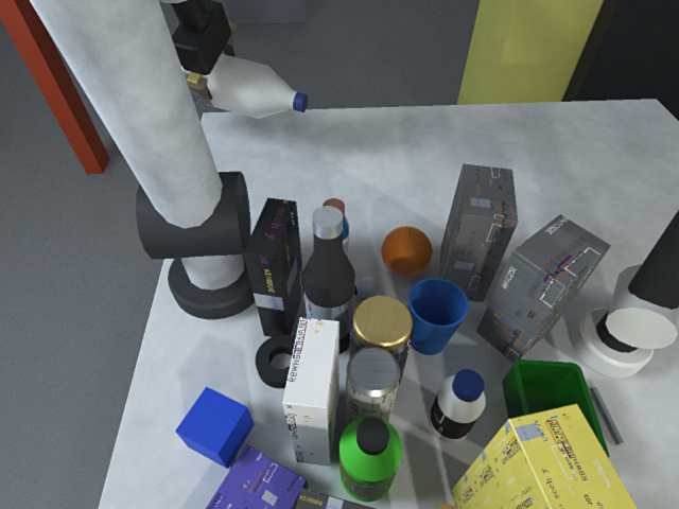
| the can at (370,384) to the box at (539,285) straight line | 214 mm |
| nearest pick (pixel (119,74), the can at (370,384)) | pixel (119,74) |
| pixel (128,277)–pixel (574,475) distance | 1641 mm |
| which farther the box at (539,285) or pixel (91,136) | pixel (91,136) |
